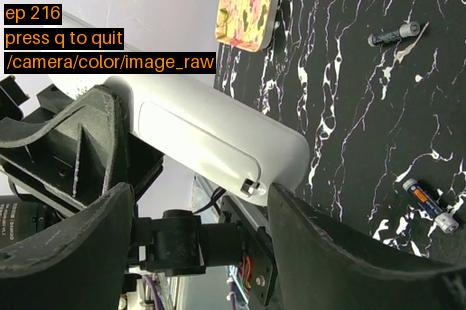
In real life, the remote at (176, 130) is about 5 inches long.
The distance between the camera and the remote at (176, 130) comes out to 6 inches.
